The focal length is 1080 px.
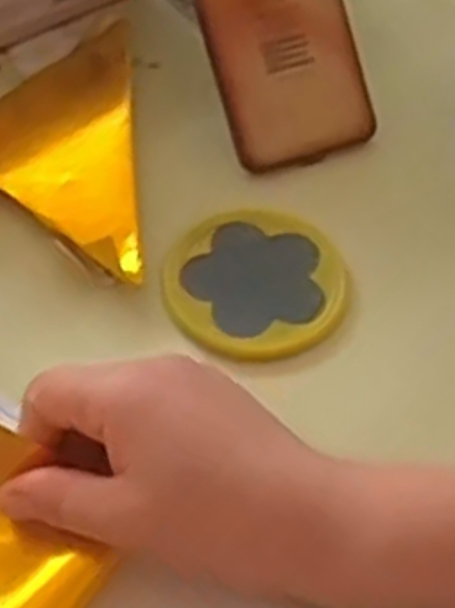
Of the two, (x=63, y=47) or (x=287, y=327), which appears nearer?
(x=287, y=327)

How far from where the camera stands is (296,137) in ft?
1.790

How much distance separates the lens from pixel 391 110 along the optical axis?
1.847 ft

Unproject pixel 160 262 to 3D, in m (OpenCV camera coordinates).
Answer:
(-0.032, -0.019, 0.505)

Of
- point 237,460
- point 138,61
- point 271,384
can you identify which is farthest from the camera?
point 138,61

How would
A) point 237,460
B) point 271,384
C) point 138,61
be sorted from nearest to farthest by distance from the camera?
point 237,460 → point 271,384 → point 138,61

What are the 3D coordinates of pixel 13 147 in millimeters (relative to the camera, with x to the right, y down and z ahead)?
(-110, -80, 546)

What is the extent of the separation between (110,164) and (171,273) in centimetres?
6.7

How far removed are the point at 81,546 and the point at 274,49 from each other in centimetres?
27.1

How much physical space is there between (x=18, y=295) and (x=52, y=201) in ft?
0.156

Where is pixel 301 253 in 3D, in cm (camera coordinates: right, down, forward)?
(3.5, -2.4, 51.5)

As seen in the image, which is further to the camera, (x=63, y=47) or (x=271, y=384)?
(x=63, y=47)

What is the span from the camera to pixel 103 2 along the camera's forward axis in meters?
0.621

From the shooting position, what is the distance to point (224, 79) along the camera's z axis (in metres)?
0.544

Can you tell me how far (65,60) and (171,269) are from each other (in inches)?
6.86

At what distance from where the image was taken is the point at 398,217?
0.526m

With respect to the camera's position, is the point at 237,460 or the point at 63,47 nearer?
the point at 237,460

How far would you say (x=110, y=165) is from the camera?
526mm

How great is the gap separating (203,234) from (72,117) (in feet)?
0.335

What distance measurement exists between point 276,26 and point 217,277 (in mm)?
135

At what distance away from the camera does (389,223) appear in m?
0.525

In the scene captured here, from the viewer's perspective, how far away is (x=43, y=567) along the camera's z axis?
39.5cm

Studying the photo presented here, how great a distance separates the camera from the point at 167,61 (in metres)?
0.591
